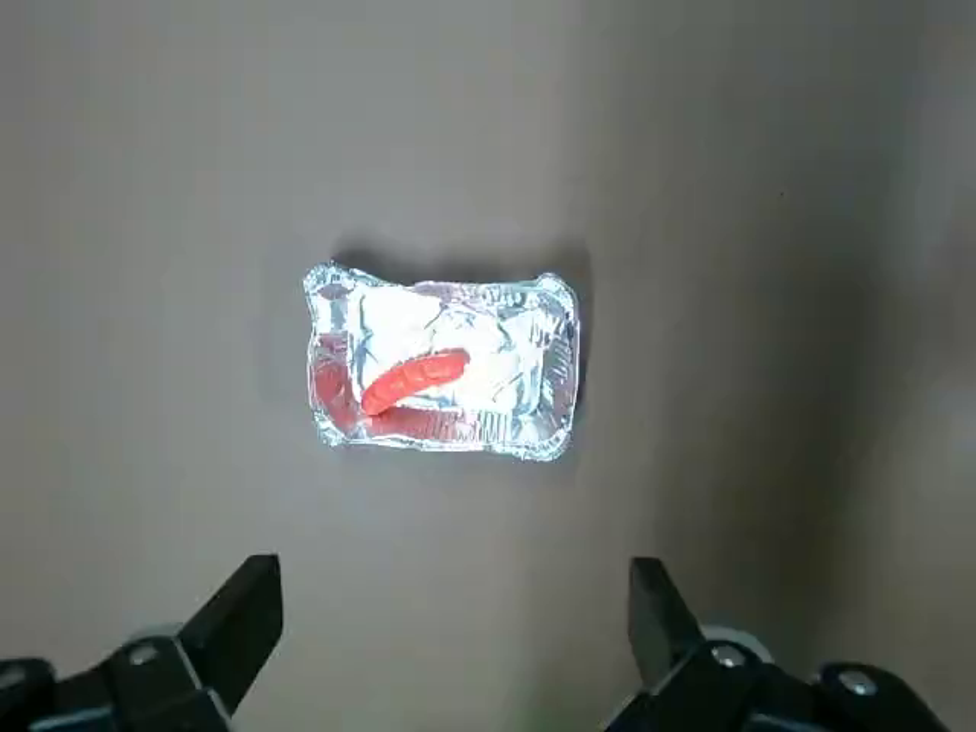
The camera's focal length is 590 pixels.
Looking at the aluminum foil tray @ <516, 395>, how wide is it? 144 mm
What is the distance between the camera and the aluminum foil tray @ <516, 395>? 527 mm
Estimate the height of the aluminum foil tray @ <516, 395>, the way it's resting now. 36 mm
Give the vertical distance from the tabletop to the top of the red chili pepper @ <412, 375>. 17 mm
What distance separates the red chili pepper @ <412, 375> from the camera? 519 mm
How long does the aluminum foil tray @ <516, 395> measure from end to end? 230 mm
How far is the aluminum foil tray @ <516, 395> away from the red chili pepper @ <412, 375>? 93 mm
